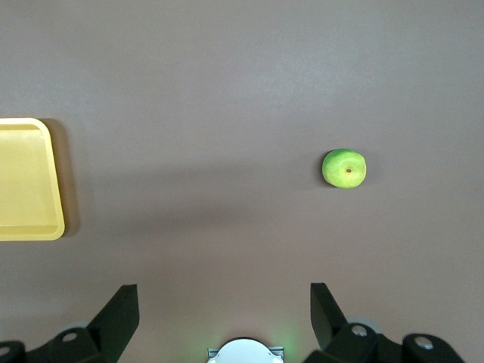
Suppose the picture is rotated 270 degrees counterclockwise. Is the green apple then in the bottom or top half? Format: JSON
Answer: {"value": "bottom"}
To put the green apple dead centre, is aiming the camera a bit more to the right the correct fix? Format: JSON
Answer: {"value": "yes"}
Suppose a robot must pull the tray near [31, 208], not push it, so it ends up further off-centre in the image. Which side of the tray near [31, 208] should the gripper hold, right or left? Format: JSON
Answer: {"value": "left"}
